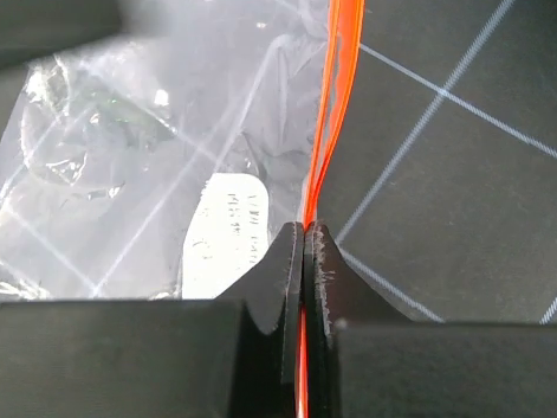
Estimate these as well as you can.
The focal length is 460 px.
1. The spot at (312, 229) or the spot at (369, 0), farther from camera?
The spot at (369, 0)
2. The spot at (311, 289) or the spot at (353, 132), farther from camera?
The spot at (353, 132)
3. The spot at (489, 392) or the spot at (475, 310), farther from camera?
The spot at (475, 310)
4. Depth of the spot at (117, 225) from the viewer (millimetres)? A rough figure will do.
299 mm
5. Work out how far the spot at (489, 392) is from the spot at (369, 0). Answer in millimetres. A rough figure will do.
289 mm
6. Could you tell me how far apart the spot at (312, 229) and the spot at (117, 225) really are (millimetres)? A rough figure will do.
195 mm
